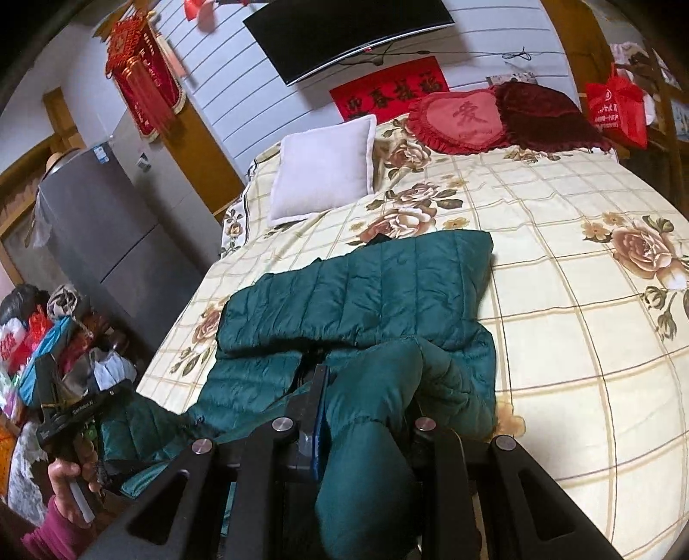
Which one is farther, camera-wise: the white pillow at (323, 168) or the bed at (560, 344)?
the white pillow

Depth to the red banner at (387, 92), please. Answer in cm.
85.7cm

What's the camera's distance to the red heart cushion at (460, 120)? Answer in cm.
77.1cm

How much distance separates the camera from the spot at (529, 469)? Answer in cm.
5.1cm

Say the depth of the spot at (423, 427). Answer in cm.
7.9cm

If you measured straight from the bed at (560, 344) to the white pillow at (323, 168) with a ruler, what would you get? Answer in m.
0.842m

